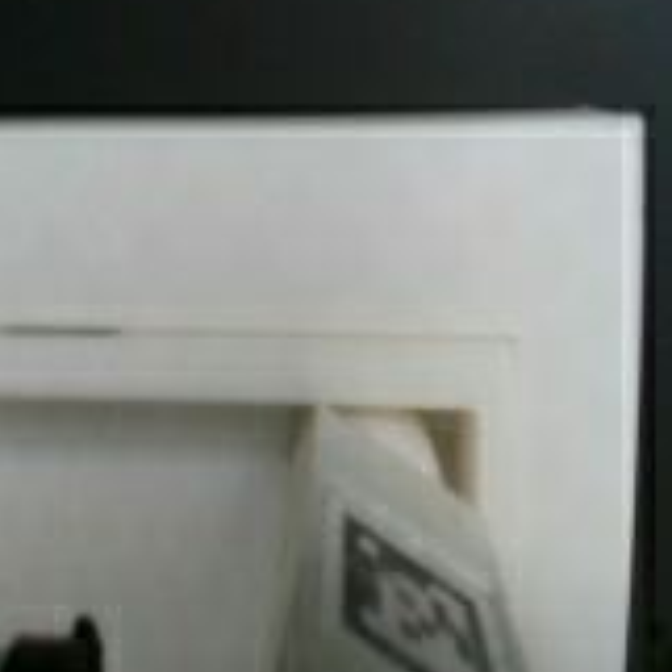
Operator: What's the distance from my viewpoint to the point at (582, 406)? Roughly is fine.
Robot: In camera coordinates, the point at (582, 406) has a depth of 0.11 meters.
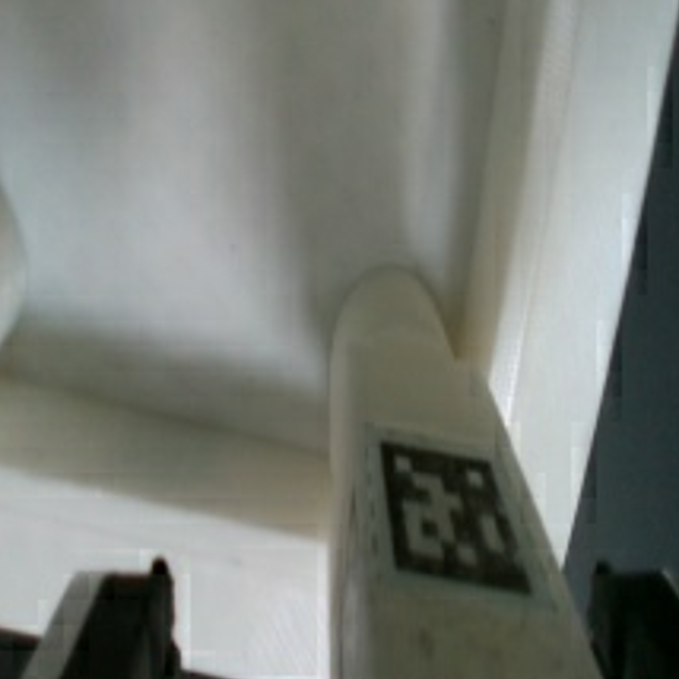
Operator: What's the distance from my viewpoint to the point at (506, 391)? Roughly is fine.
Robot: In camera coordinates, the point at (506, 391) has a depth of 0.12 meters.
